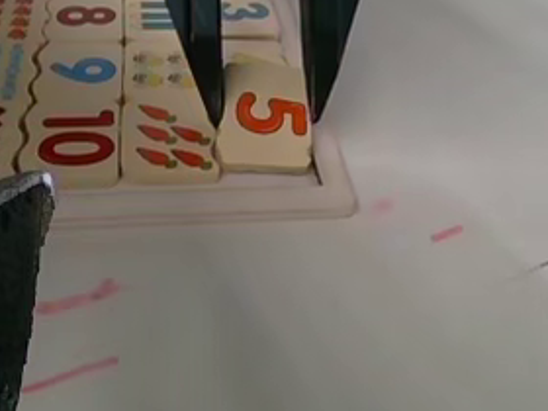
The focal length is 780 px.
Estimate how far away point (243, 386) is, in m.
0.17
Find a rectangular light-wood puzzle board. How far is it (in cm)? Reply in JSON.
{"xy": [57, 75], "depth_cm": 26.1}
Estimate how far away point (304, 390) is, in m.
0.17
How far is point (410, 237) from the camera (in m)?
0.21
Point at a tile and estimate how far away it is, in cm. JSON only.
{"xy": [267, 124], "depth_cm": 24.2}
